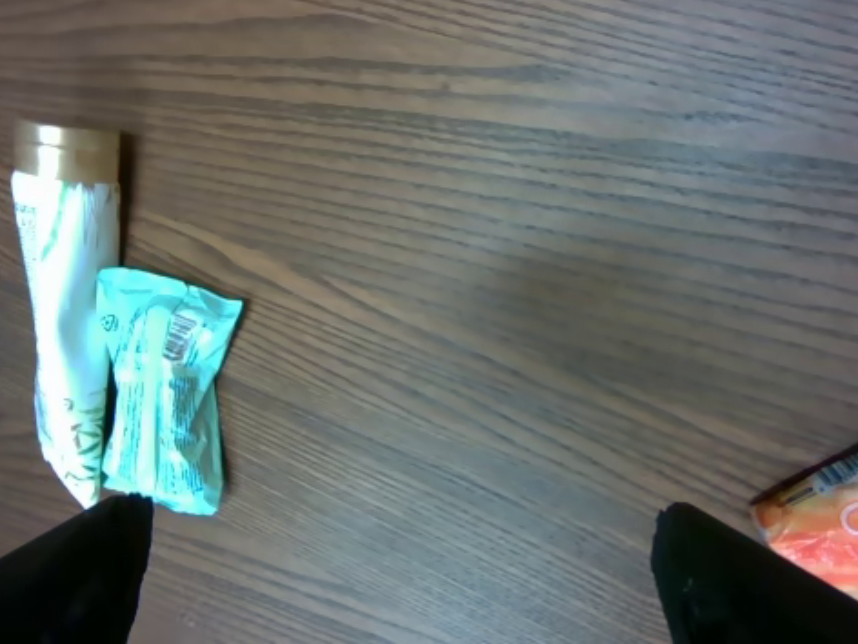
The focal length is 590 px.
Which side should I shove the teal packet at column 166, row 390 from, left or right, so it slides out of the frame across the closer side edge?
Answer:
right
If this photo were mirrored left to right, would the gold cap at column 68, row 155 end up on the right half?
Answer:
yes
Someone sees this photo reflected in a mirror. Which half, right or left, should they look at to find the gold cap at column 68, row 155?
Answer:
right
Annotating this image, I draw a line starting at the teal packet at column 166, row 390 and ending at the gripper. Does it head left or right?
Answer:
right
